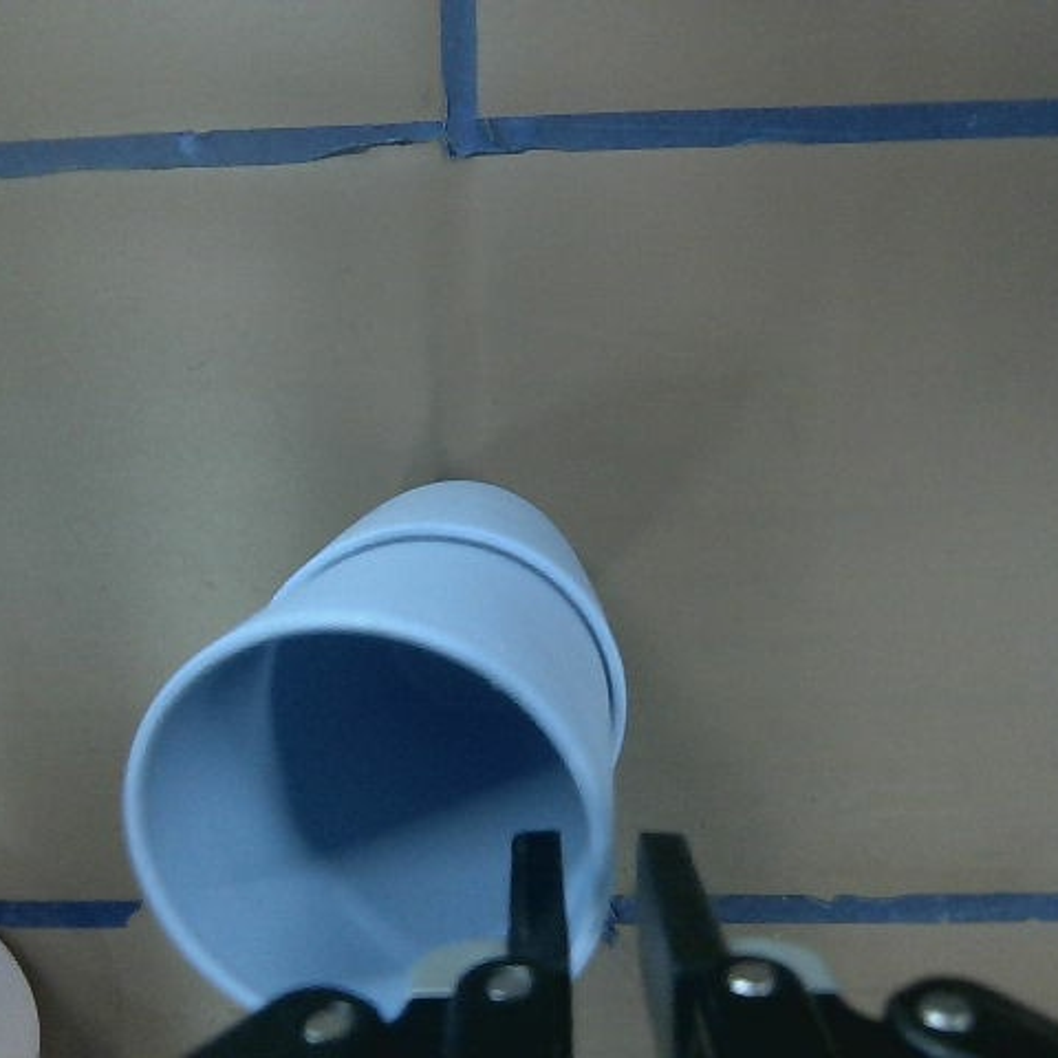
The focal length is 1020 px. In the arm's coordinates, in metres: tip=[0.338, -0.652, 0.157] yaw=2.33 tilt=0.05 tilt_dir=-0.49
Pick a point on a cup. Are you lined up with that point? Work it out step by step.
Cup: pixel (338, 770)
Where the gripper would land: (600, 904)
Gap right in the image ≈ -0.055 m
Gap up in the image ≈ 0.001 m
Image right, in the arm's axes = (cos(yaw), sin(yaw)) = (cos(2.33), sin(2.33)) = (-0.688, 0.725)
Image up, in the arm's axes = (-sin(yaw), cos(yaw)) = (-0.725, -0.688)
Move = gap right × image right + gap up × image up = -0.055 × (-0.688, 0.725) + 0.001 × (-0.725, -0.688) = (0.037, -0.041) m
Goal = tip + move = (0.338, -0.652) + (0.037, -0.041) = (0.375, -0.693) m
Length of the move = √(0.037² + (-0.041)²) = 0.055 m
Lined up (within 0.02 m)? 0.055 ≥ 0.02, so no
